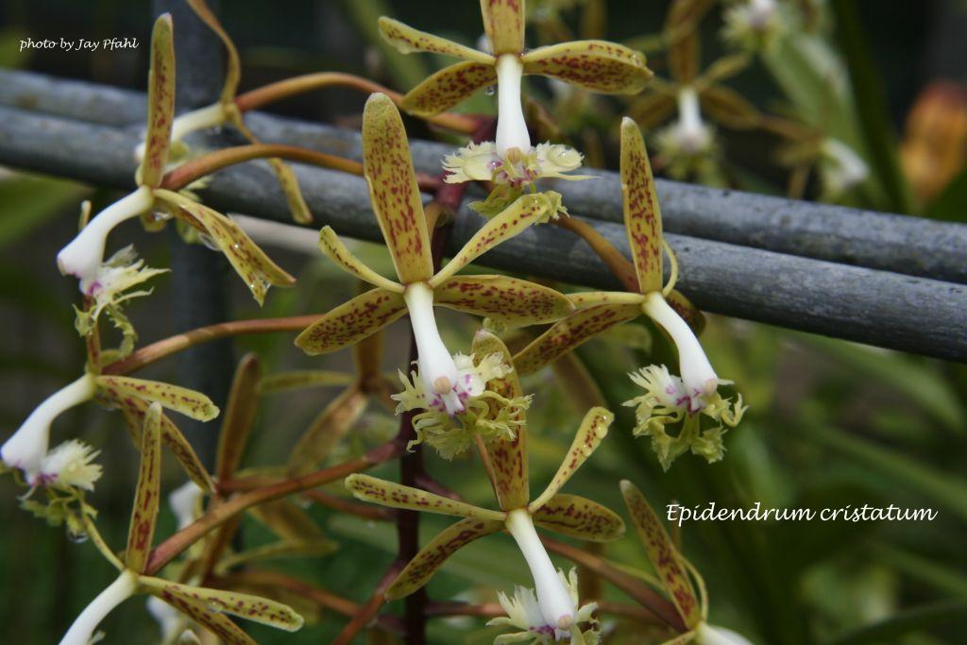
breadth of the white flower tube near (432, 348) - 0.4 centimeters
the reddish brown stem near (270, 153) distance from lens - 22.4 centimeters
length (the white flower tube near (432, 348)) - 1.7 centimeters
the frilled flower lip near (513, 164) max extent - 1.8 centimeters
